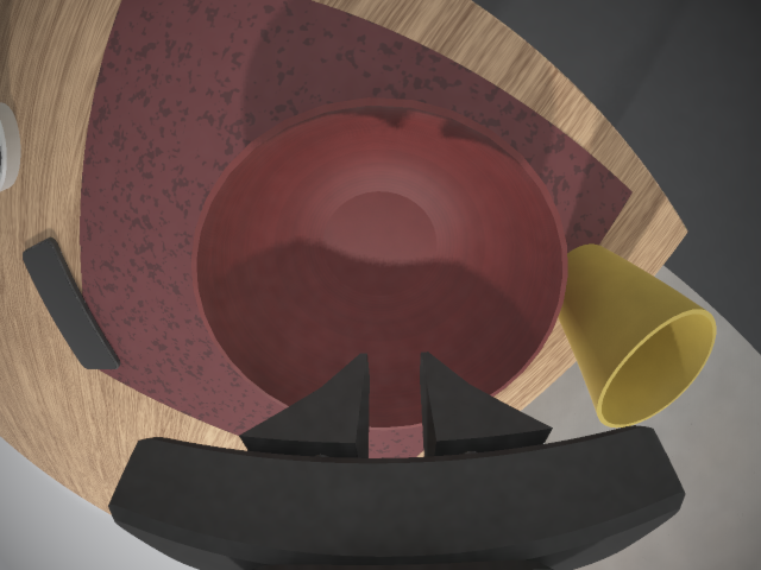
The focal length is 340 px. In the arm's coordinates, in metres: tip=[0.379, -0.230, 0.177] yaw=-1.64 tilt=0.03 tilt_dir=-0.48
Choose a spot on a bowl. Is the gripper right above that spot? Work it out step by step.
Bowl: at (378, 254)
Spot straight below the gripper: (388, 246)
Error right in the picture: about -0.007 m
Error up in the picture: about -0.005 m
Picture right, in the arm's axes = (cos(yaw), sin(yaw)) = (cos(-1.64), sin(-1.64)) = (-0.069, -0.998)
Picture up, in the arm's axes = (-sin(yaw), cos(yaw)) = (0.998, -0.069)
Move = error right * picture right + error up * picture up = -0.007 * (-0.069, -0.998) + (-0.005) * (0.998, -0.069) = (-0.005, 0.007) m
New position = tip + move = (0.379, -0.230) + (-0.005, 0.007) = (0.374, -0.223) m
Length of the move = sqrt((-0.005)^2 + 0.007^2) = 0.009 m
Lined up (within 0.02 m)? 0.009 < 0.02, so yes
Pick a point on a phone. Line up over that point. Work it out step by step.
Phone: at (68, 305)
Spot straight below the gripper: (388, 246)
Error right in the picture: about -0.324 m
Error up in the picture: about -0.039 m
Picture right, in the arm's axes = (cos(yaw), sin(yaw)) = (cos(-1.64), sin(-1.64)) = (-0.069, -0.998)
Picture up, in the arm's axes = (-sin(yaw), cos(yaw)) = (0.998, -0.069)
Move = error right * picture right + error up * picture up = -0.324 * (-0.069, -0.998) + (-0.039) * (0.998, -0.069) = (-0.017, 0.326) m
New position = tip + move = (0.379, -0.230) + (-0.017, 0.326) = (0.362, 0.096) m
Length of the move = sqrt((-0.017)^2 + 0.326^2) = 0.326 m
Lined up before the move (within 0.02 m)? 0.326 >= 0.02, so no
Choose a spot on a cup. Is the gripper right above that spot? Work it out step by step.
Cup: at (621, 323)
Spot straight below the gripper: (388, 246)
Error right in the picture: about 0.120 m
Error up in the picture: about -0.007 m
Picture right, in the arm's axes = (cos(yaw), sin(yaw)) = (cos(-1.64), sin(-1.64)) = (-0.069, -0.998)
Picture up, in the arm's axes = (-sin(yaw), cos(yaw)) = (0.998, -0.069)
Move = error right * picture right + error up * picture up = 0.120 * (-0.069, -0.998) + (-0.007) * (0.998, -0.069) = (-0.015, -0.119) m
New position = tip + move = (0.379, -0.230) + (-0.015, -0.119) = (0.364, -0.349) m
Length of the move = sqrt((-0.015)^2 + (-0.119)^2) = 0.120 m
Lined up (within 0.02 m)? 0.120 >= 0.02, so no
